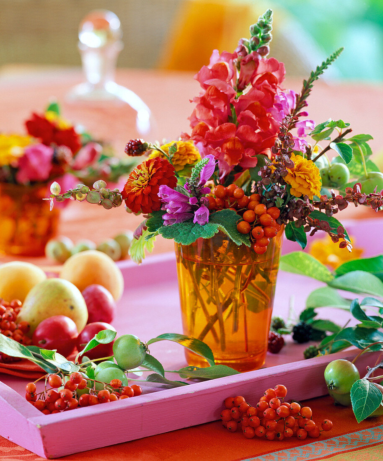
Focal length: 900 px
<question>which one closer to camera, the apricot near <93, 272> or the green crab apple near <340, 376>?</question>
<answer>green crab apple</answer>
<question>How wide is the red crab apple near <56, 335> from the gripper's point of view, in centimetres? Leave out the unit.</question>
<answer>3.6</answer>
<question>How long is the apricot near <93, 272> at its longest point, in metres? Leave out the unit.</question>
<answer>0.059</answer>
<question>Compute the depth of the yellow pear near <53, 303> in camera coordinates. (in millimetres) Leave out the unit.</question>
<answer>763</answer>
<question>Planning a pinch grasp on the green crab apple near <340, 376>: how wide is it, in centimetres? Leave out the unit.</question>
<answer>3.3</answer>
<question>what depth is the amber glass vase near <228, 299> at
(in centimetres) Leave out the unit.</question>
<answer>71.5</answer>
